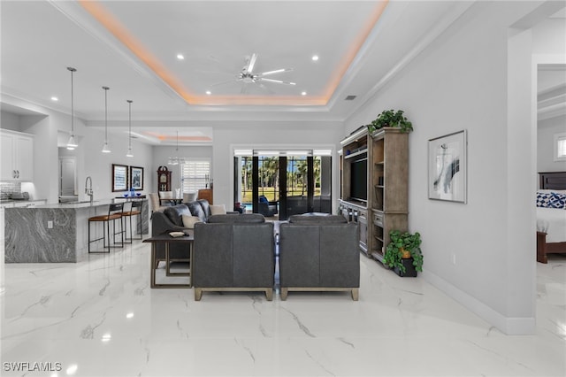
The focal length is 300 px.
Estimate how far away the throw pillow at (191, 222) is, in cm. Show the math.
Edge pixels: (182, 219), (202, 221)
Real size ≈ 31.7 cm
Size in the image = √((202 - 182)² + (221 - 219)²) = 20 px
Depth = focal length · real size / size in the image = 300 · 31.7 / 20 = 475.5 cm
